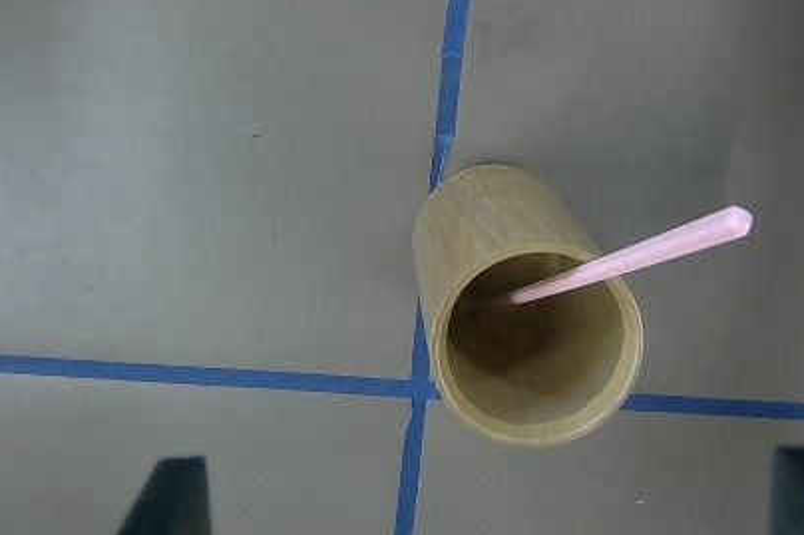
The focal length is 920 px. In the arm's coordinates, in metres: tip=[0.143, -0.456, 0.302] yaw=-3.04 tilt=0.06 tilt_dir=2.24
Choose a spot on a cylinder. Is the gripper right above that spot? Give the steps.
Cylinder: pixel (534, 374)
Spot straight below the gripper: (422, 167)
Offset right in the picture ≈ 0.044 m
Offset up in the picture ≈ -0.079 m
Picture right, in the arm's axes = (cos(yaw), sin(yaw)) = (cos(-3.04), sin(-3.04)) = (-0.995, -0.101)
Picture up, in the arm's axes = (-sin(yaw), cos(yaw)) = (0.101, -0.995)
Move = offset right * picture right + offset up * picture up = 0.044 * (-0.995, -0.101) + (-0.079) * (0.101, -0.995) = (-0.052, 0.074) m
Goal = tip + move = (0.143, -0.456) + (-0.052, 0.074) = (0.091, -0.382) m
Length of the move = sqrt((-0.052)^2 + 0.074^2) = 0.090 m
Lined up (within 0.02 m)? 0.090 >= 0.02, so no
